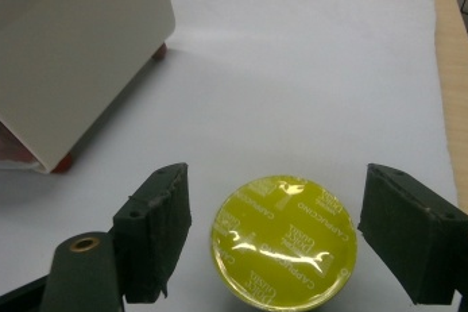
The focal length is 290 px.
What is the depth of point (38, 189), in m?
0.170
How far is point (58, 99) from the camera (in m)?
0.149
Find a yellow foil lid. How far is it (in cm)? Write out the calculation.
Location: (285, 243)
Edge pixels: (212, 244), (355, 244)
Span in pixels = 355 - 212 = 143 px
Real span ≈ 5.1 cm
Depth = focal length * real span / span in pixels = 290 * 5.1 / 143 = 10.3 cm
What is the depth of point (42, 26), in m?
0.133
